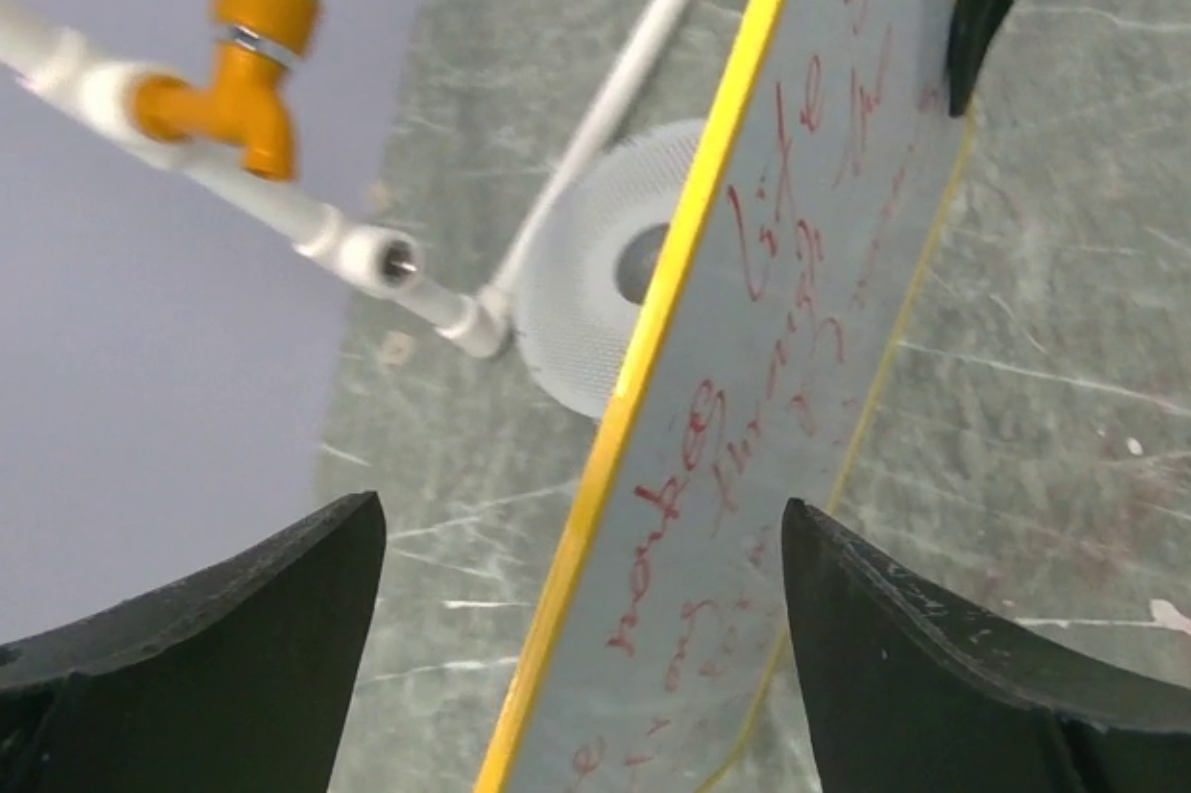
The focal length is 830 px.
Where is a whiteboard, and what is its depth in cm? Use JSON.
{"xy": [830, 152], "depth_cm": 24.0}
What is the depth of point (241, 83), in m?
0.31
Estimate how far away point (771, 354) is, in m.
0.26
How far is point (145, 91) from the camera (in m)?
0.35
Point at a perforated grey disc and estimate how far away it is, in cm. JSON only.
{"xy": [592, 254], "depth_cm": 52.0}
